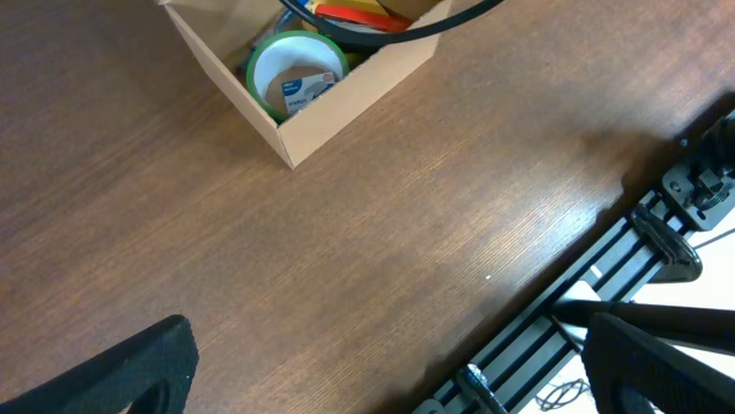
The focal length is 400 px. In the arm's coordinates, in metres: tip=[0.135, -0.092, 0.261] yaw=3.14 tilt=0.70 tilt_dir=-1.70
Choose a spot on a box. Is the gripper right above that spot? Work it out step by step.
Box: pixel (217, 6)
Where the gripper would land: (359, 301)
Error right in the image ≈ -0.129 m
Error up in the image ≈ 0.243 m
Image right, in the arm's axes = (cos(yaw), sin(yaw)) = (cos(3.14), sin(3.14)) = (-1.000, 0.002)
Image up, in the arm's axes = (-sin(yaw), cos(yaw)) = (-0.002, -1.000)
Move = error right × image right + error up × image up = -0.129 × (-1.000, 0.002) + 0.243 × (-0.002, -1.000) = (0.129, -0.243) m
New position = tip + move = (0.135, -0.092) + (0.129, -0.243) = (0.264, -0.335) m
Length of the move = √(0.129² + (-0.243)²) = 0.275 m
Lined up (within 0.02 m)? 0.275 ≥ 0.02, so no
